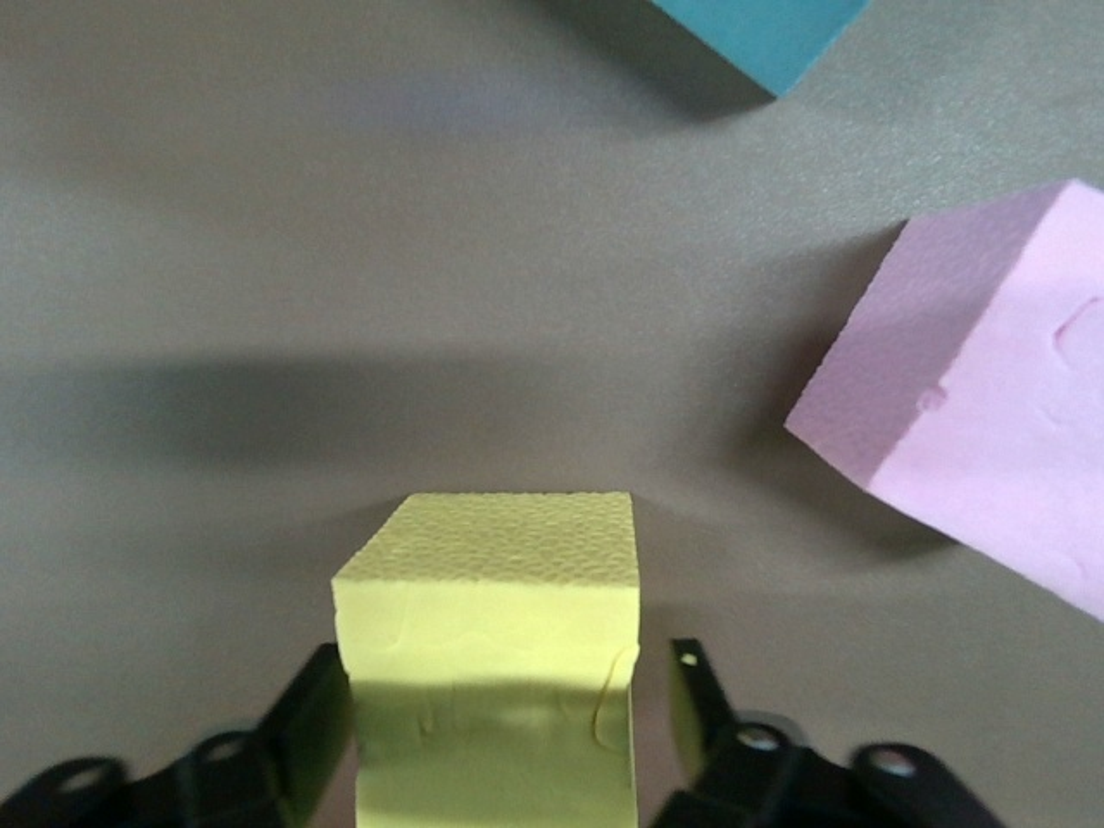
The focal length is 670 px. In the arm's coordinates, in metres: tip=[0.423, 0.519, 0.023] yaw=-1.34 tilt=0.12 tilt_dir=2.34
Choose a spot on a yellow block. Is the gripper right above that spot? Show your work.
Yellow block: pixel (490, 639)
Where the gripper would land: (512, 660)
Error right in the picture ≈ 0.002 m
Error up in the picture ≈ 0.025 m
Picture right, in the arm's axes = (cos(yaw), sin(yaw)) = (cos(-1.34), sin(-1.34)) = (0.229, -0.973)
Picture up, in the arm's axes = (-sin(yaw), cos(yaw)) = (0.973, 0.229)
Move = error right * picture right + error up * picture up = 0.002 * (0.229, -0.973) + 0.025 * (0.973, 0.229) = (0.025, 0.004) m
Goal = tip + move = (0.423, 0.519) + (0.025, 0.004) = (0.448, 0.523) m
Distance to move = sqrt(0.025^2 + 0.004^2) = 0.025 m
Lined up (within 0.02 m)? 0.025 >= 0.02, so no
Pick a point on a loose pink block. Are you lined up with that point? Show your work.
Loose pink block: pixel (984, 432)
Where the gripper would land: (512, 660)
Error right in the picture ≈ 0.088 m
Error up in the picture ≈ 0.065 m
Picture right, in the arm's axes = (cos(yaw), sin(yaw)) = (cos(-1.34), sin(-1.34)) = (0.229, -0.973)
Picture up, in the arm's axes = (-sin(yaw), cos(yaw)) = (0.973, 0.229)
Move = error right * picture right + error up * picture up = 0.088 * (0.229, -0.973) + 0.065 * (0.973, 0.229) = (0.083, -0.071) m
Goal = tip + move = (0.423, 0.519) + (0.083, -0.071) = (0.506, 0.448) m
Distance to move = sqrt(0.083^2 + (-0.071)^2) = 0.109 m
Lined up (within 0.02 m)? 0.109 >= 0.02, so no
